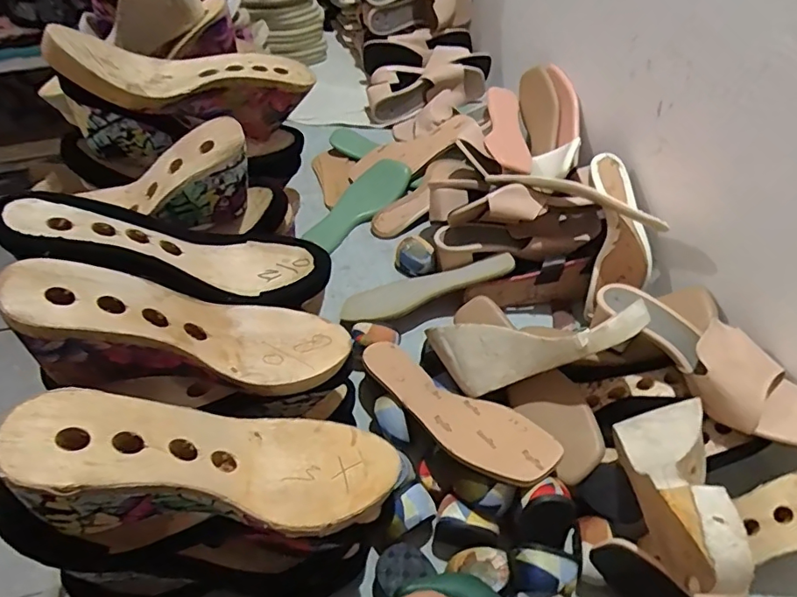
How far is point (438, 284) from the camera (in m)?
0.710
